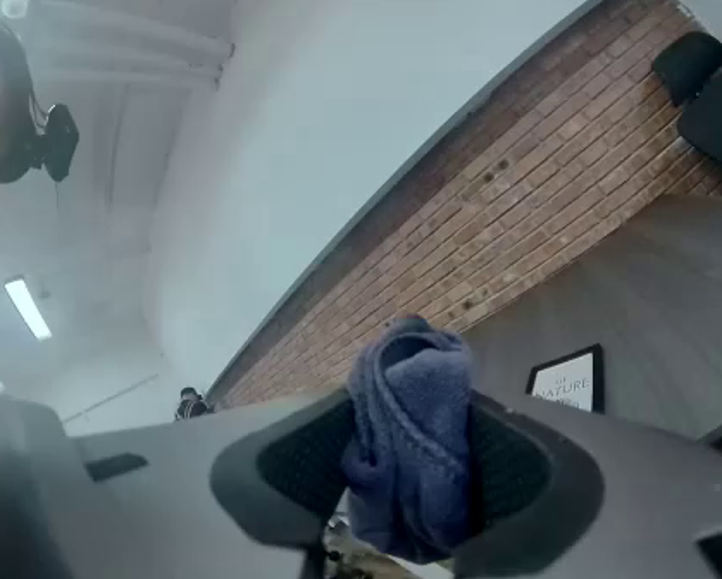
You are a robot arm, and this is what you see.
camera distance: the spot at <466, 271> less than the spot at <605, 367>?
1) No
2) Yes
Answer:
1)
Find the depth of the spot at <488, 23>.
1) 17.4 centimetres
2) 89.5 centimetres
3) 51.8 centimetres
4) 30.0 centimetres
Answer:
3)
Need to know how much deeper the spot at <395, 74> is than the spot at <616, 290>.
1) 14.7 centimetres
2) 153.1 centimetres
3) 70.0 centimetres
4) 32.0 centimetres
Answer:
4)
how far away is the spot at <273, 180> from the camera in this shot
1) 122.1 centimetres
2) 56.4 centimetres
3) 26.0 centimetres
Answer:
1)
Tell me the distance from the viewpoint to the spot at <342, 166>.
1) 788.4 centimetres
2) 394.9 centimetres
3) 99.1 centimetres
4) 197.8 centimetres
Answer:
3)
